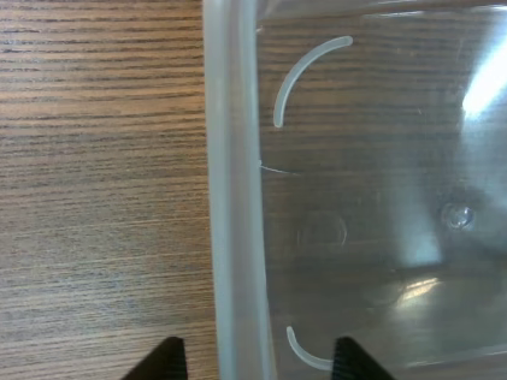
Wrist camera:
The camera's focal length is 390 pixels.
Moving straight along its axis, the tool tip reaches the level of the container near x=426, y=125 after 7.9 cm.
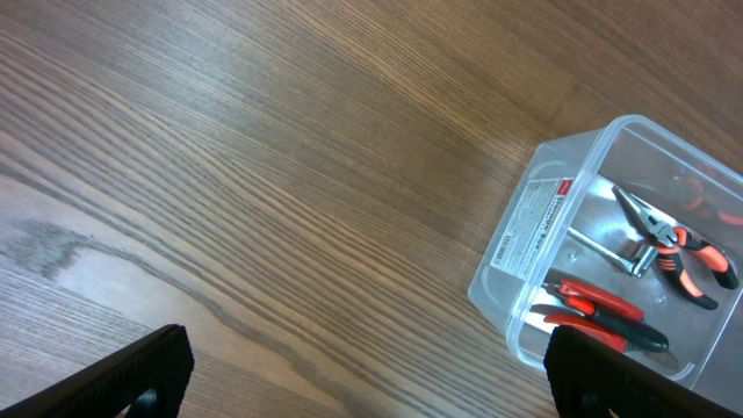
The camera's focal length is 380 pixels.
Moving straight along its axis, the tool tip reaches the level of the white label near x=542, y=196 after 19.2 cm.
